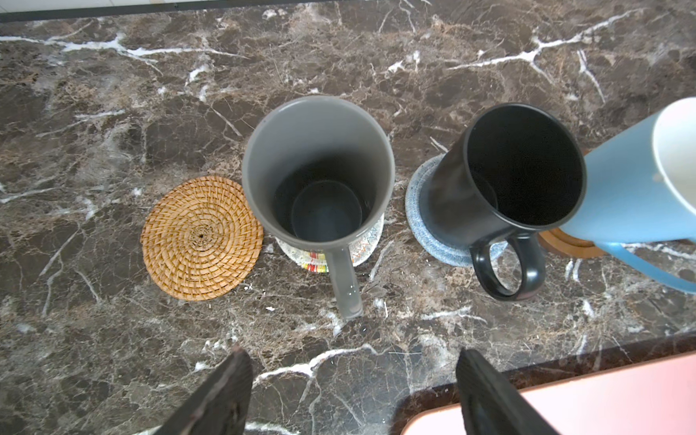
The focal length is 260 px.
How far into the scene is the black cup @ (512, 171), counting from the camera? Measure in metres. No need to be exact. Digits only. 0.22
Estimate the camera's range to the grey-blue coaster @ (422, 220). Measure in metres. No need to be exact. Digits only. 0.25
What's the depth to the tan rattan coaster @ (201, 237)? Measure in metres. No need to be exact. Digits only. 0.25
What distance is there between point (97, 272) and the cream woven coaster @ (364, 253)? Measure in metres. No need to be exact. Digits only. 0.24
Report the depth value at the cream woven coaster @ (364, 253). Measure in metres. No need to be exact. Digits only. 0.25
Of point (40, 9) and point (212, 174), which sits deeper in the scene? point (40, 9)
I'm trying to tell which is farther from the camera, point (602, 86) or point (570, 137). point (602, 86)
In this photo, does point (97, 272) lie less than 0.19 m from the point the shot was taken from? No.
